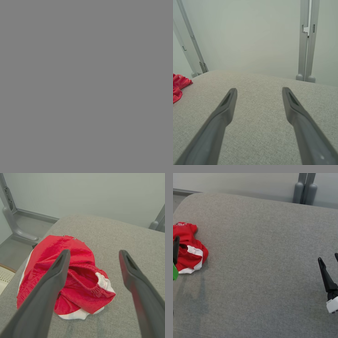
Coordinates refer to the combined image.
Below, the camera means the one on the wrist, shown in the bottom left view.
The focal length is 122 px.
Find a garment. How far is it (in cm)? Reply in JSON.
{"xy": [78, 278], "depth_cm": 19.3}
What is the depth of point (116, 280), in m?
0.286
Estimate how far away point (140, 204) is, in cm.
67.3
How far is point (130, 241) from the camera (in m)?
0.378
